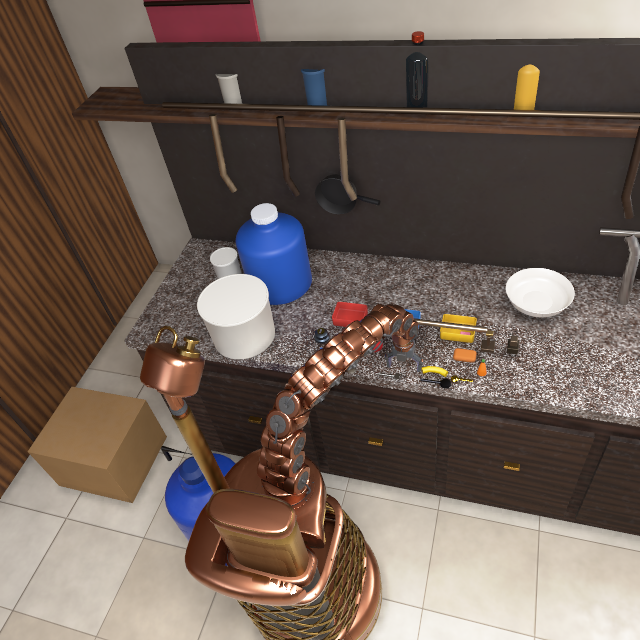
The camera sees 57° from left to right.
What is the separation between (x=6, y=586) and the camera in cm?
279.7

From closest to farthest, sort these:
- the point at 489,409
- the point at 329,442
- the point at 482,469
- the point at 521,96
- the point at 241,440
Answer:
the point at 521,96
the point at 489,409
the point at 482,469
the point at 329,442
the point at 241,440

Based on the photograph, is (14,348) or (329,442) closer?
(329,442)

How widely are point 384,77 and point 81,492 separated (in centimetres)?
249.9

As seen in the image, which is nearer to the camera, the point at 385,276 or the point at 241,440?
the point at 385,276

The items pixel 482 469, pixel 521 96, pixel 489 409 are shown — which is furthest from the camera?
pixel 482 469

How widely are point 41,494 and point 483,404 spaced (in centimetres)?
233.8

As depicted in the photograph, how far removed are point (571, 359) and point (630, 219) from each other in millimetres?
582

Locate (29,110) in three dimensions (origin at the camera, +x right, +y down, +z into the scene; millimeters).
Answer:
(-1470, -1060, 2999)

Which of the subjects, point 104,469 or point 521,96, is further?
point 104,469

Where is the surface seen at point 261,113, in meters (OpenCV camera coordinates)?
(-0.226, -0.797, 2.288)

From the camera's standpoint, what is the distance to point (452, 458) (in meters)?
2.496

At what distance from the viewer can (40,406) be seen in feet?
10.920

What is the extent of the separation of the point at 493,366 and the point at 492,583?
1.010 meters

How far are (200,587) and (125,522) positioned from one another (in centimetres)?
54.1

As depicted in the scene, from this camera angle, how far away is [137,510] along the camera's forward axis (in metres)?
2.982

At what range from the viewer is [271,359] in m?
2.381

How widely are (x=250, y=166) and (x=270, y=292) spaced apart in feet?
1.815

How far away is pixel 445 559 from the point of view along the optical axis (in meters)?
2.633

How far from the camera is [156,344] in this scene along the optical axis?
58.50 inches

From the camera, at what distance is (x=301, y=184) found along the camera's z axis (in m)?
2.554

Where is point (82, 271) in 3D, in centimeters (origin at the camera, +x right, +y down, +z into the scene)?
(-141.4, -28.9, 353.0)

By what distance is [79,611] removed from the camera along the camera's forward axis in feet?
8.778
